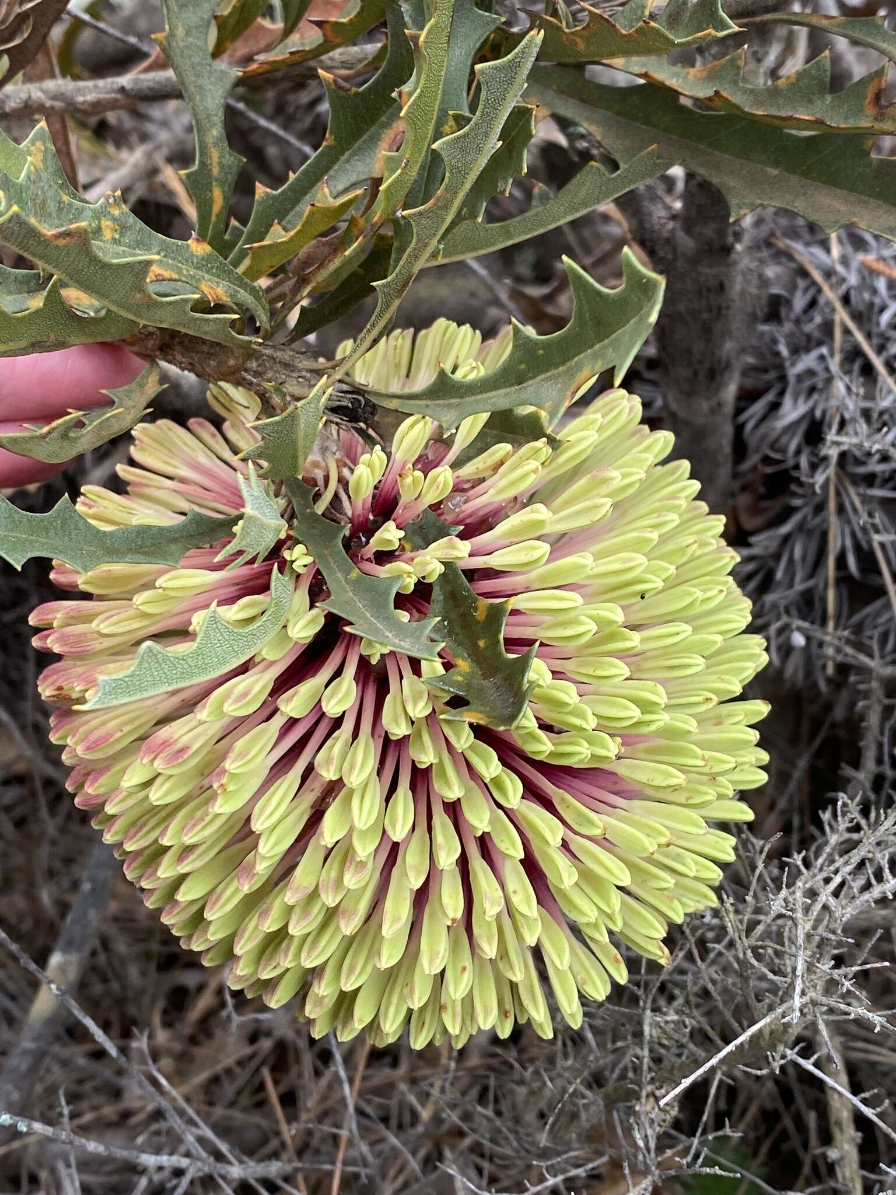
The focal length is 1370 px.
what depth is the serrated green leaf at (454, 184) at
~20.7 centimeters
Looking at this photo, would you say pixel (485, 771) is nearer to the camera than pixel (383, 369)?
yes
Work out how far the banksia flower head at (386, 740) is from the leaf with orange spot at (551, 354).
~7.0 centimeters
